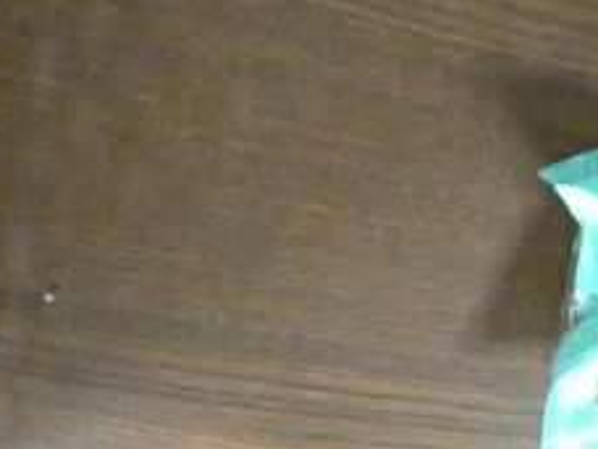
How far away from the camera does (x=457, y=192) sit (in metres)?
0.338

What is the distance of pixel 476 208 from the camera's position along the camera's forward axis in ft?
1.107

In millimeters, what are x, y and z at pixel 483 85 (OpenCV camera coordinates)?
(73, -55, 331)

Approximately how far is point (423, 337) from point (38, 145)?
0.558 ft

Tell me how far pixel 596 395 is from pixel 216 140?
0.176 m

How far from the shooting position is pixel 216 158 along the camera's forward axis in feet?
1.138

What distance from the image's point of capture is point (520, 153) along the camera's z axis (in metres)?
0.333

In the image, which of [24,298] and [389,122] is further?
[24,298]

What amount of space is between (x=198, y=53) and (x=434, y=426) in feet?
0.584

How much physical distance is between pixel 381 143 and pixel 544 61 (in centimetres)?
7.2

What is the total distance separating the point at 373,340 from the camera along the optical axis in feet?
1.147

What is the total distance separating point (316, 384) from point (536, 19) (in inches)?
6.76

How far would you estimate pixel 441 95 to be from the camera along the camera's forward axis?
333 mm

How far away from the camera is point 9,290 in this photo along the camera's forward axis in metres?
0.364

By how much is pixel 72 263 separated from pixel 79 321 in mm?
24

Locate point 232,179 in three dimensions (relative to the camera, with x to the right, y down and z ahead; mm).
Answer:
(-25, -17, 347)

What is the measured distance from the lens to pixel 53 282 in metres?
0.361

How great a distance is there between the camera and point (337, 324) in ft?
1.150

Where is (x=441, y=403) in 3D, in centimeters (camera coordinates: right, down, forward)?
(6.0, 7.5, 35.0)
